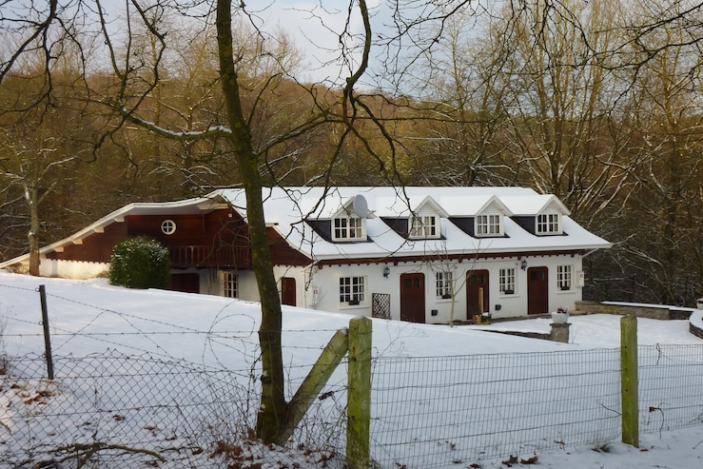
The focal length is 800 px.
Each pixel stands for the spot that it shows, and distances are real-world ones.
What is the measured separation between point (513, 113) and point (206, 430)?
35.4 meters

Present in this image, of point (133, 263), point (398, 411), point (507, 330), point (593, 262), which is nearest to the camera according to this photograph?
point (398, 411)

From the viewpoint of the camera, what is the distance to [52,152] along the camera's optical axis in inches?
1454

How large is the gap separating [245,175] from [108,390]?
11.5 feet

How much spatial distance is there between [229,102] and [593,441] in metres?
4.67

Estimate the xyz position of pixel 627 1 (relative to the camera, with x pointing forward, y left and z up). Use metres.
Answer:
(35.14, -12.14, 10.26)

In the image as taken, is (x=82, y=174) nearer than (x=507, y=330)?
No

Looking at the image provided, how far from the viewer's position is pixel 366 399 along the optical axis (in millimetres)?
5980

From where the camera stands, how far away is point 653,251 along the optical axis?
39754 millimetres

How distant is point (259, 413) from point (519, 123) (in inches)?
1427

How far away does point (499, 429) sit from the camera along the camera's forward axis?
26.9 ft

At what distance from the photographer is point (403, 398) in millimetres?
9427

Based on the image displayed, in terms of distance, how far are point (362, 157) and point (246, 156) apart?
35.1 metres

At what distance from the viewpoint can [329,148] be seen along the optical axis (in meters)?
36.5

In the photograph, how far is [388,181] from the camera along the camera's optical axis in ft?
22.2

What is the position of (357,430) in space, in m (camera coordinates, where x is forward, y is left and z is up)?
(5.96, -0.04, -1.46)

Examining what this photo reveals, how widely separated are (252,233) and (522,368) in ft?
20.2

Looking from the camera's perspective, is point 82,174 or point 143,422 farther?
point 82,174

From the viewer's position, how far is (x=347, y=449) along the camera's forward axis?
601 cm

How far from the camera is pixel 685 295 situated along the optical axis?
133ft

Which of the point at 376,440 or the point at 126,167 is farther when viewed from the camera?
the point at 126,167

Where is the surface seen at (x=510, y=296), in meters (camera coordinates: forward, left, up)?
(32.17, -6.40, -2.49)

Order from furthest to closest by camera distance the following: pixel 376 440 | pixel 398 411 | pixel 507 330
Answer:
pixel 507 330 > pixel 398 411 > pixel 376 440
